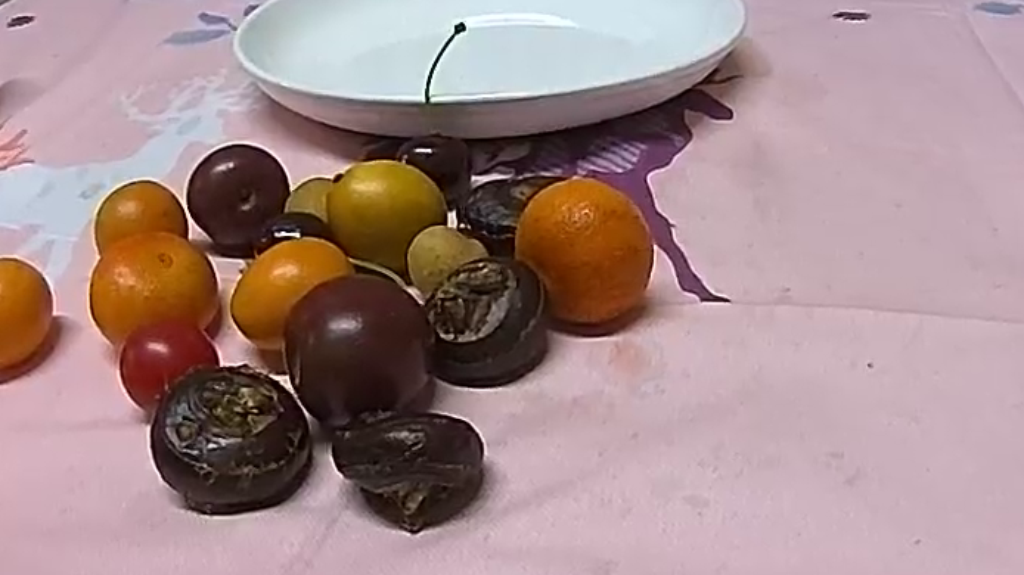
Input: Suppose the image is rotated so its right edge becomes the top edge. Would the dark shrivelled fruit at (416, 472) be above or below the dark round fruit at (227, 432)? Return JSON.
Output: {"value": "above"}
Input: Would the small red fruit at (161, 353) be on the right or left hand side of a person facing the camera head-on? Return JSON.
Output: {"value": "right"}
Input: Suppose someone pokes the dark round fruit at (227, 432) so it slides left in the picture; does it go away from the centre or toward the centre of the frame? Return JSON.
Output: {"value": "away from the centre"}
Input: After rotating the image 180 degrees, is the small red fruit at (161, 353) on the left or right of the dark shrivelled fruit at (416, 472)? Return JSON.
Output: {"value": "right"}
